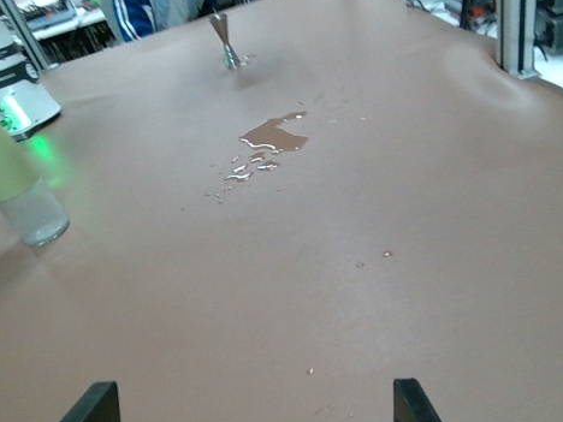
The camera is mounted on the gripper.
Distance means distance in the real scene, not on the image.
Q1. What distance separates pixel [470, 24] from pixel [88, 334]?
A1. roughly 90.4cm

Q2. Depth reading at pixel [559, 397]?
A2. It's about 32.3cm away.

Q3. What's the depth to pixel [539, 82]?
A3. The camera is 68.1cm from pixel [539, 82].

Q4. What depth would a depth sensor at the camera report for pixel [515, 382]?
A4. Close to 34.0cm.

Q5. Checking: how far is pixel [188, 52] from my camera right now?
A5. Looks like 137.9cm.

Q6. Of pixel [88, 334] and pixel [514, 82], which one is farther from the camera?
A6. The more distant is pixel [514, 82].

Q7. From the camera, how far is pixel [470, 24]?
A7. I'd estimate 94.5cm.

